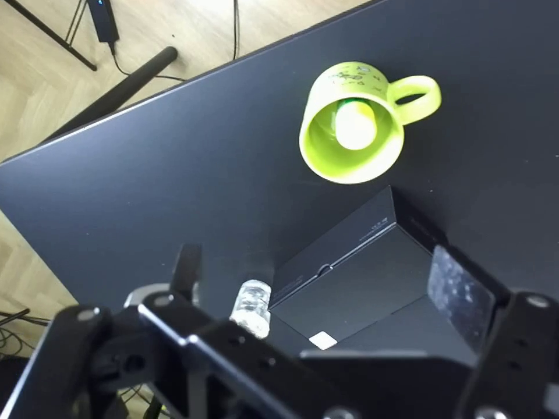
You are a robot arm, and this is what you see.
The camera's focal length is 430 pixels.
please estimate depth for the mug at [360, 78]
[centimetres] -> 37.0 centimetres
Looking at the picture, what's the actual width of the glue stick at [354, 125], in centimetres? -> 3.2 centimetres
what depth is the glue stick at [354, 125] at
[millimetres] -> 335 millimetres
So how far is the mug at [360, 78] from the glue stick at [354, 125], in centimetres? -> 6.1 centimetres
